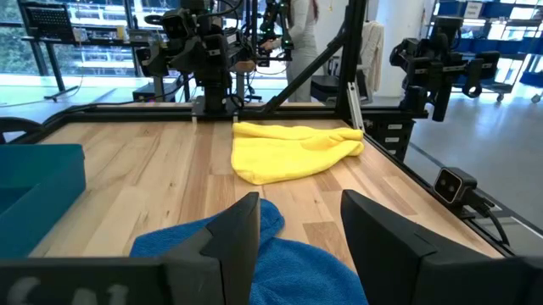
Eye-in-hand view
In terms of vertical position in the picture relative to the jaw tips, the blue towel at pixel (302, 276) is further down.
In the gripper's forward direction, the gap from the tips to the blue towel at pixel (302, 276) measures 0.13 m.
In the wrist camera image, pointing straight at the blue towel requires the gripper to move down.
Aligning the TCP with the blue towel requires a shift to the right.
